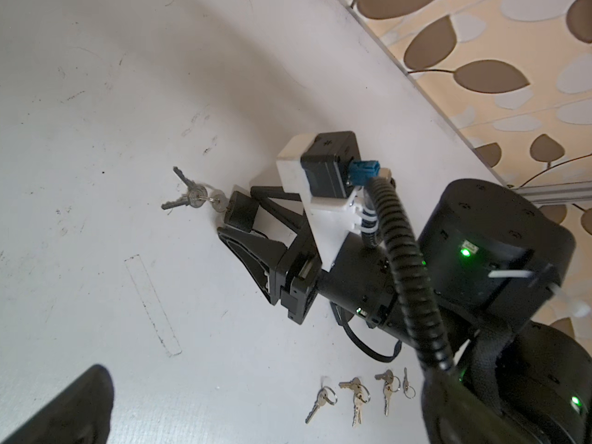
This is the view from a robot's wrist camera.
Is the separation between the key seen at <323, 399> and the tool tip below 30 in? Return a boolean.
true
